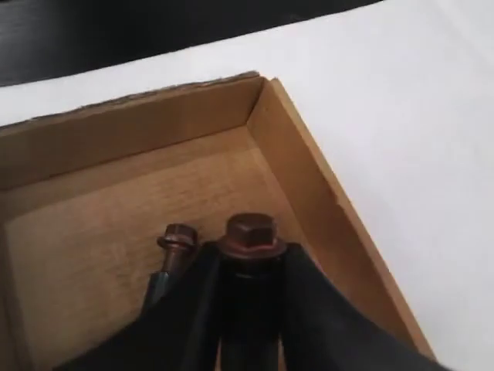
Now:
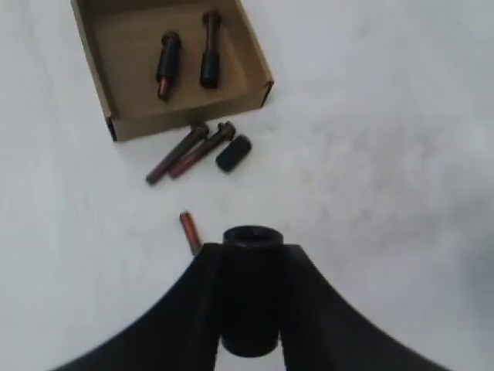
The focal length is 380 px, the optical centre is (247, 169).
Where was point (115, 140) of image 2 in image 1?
out of view
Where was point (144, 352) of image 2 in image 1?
on the gripper
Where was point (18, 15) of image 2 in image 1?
out of view
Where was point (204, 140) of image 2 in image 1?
out of view
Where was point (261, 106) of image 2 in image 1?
out of view
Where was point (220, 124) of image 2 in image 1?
out of view
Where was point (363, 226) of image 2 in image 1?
out of view
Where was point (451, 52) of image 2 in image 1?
out of view
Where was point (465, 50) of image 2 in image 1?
out of view
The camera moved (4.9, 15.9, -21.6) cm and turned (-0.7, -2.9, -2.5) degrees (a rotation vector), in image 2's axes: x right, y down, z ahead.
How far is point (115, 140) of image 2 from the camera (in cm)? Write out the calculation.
Match in image 1: out of view, so can't triangulate
Depth by eye ~ 35.0 cm
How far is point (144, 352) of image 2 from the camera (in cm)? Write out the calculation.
Match in image 1: it moves with the camera, so can't triangulate
Depth by eye ~ 6.3 cm
